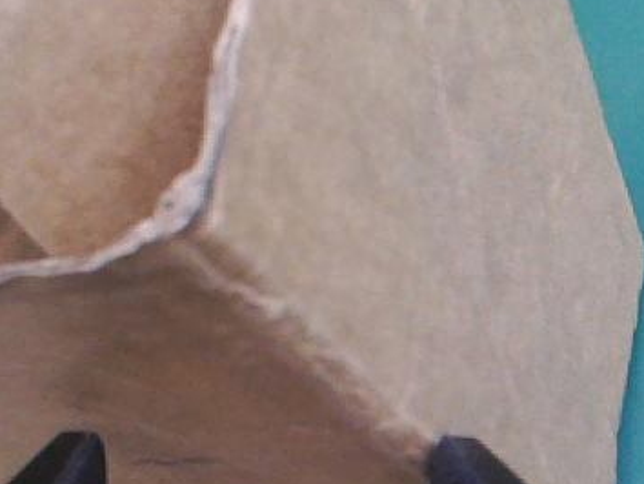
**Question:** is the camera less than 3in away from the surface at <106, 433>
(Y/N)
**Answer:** N.

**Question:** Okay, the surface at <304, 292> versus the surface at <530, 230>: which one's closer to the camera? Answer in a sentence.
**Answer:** The surface at <304, 292> is in front.

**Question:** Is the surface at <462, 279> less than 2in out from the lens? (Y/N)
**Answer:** N.

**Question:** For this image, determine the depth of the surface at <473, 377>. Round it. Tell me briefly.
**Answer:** Approximately 5in.

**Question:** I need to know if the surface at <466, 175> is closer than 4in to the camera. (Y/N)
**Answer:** N.

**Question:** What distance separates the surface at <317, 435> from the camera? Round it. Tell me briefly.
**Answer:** 4in or so.

